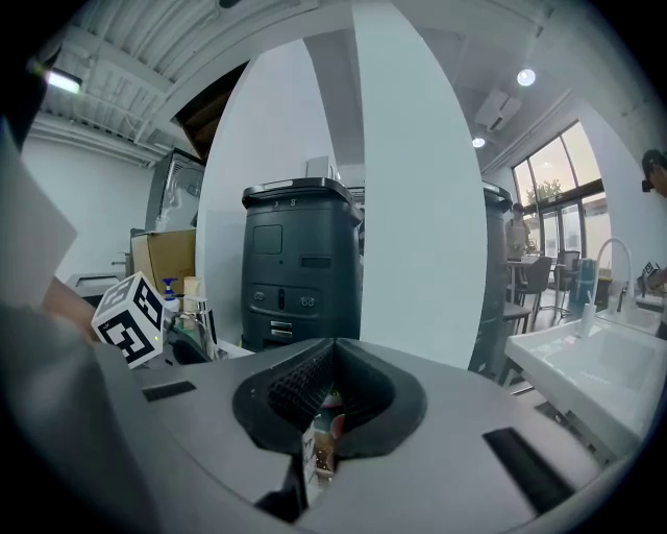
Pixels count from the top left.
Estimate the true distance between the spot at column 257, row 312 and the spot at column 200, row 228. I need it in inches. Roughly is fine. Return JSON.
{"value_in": 20}
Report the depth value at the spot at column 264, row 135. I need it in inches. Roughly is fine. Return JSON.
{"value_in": 37}
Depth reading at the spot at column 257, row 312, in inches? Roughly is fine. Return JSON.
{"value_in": 26}
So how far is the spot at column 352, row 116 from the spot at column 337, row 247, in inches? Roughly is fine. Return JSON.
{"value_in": 195}
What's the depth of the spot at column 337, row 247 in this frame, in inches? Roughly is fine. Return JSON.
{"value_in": 24}
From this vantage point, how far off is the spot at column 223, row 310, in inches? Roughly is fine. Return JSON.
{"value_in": 30}
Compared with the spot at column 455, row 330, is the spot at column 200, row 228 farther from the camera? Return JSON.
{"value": true}
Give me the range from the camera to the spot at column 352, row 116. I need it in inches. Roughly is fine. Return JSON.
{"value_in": 136}
